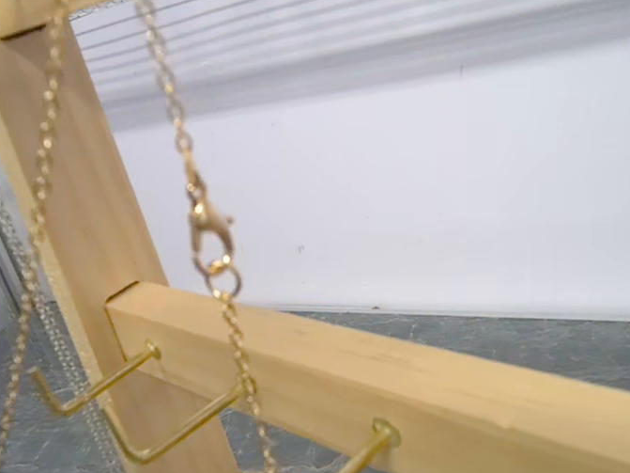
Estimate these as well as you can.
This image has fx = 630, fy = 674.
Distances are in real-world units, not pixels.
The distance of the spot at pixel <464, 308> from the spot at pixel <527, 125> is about 14 cm.
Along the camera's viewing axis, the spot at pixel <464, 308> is 52 cm out.
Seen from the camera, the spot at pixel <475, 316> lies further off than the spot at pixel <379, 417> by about 41 cm.
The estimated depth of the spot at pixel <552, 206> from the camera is 47 cm.
